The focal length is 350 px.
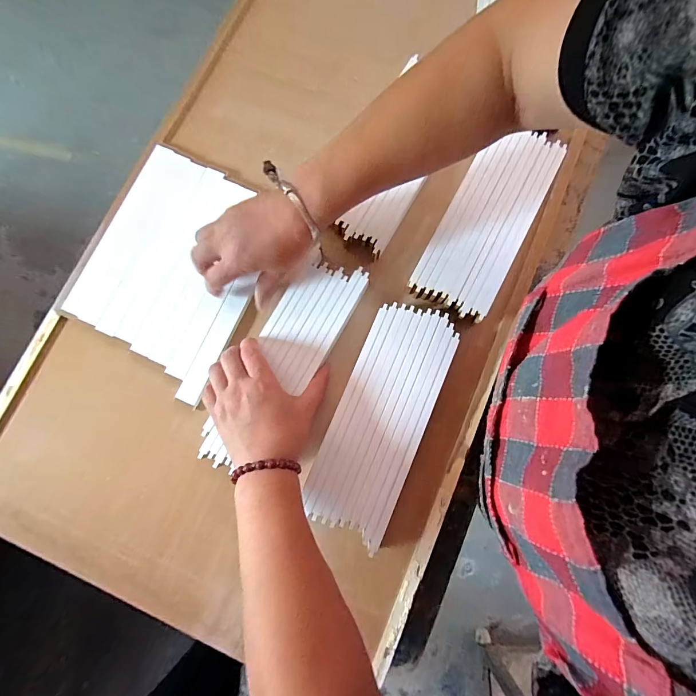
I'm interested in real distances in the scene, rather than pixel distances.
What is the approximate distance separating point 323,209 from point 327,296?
101 millimetres

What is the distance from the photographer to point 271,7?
495 mm

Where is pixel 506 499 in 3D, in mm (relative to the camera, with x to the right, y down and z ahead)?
(91, 87, 203)

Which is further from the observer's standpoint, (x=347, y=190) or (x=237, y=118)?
(x=237, y=118)

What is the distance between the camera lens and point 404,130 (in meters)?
0.287

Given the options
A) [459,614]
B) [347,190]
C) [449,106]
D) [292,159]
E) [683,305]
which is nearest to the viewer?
[683,305]

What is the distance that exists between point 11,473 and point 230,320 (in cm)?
29.2

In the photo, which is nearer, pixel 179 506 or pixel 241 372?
pixel 241 372

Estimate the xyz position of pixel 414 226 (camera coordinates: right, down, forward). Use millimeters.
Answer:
(80, -145, 425)

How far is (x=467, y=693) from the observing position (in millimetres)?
1047

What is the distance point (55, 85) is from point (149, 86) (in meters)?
0.408

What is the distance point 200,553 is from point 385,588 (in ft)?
0.657

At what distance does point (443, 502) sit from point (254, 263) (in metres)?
0.313

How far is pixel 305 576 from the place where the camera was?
27.2 cm

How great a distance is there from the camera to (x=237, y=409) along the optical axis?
1.097ft

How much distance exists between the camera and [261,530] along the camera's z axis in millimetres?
276

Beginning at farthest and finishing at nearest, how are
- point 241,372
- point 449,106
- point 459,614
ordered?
point 459,614 > point 241,372 > point 449,106

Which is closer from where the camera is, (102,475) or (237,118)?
(102,475)

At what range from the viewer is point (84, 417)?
41.1cm

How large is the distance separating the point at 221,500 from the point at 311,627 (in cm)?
19.5

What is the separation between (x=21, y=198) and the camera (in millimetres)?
1393

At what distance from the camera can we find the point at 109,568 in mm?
375

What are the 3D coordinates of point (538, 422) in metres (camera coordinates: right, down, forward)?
(0.105, 0.041, 0.196)
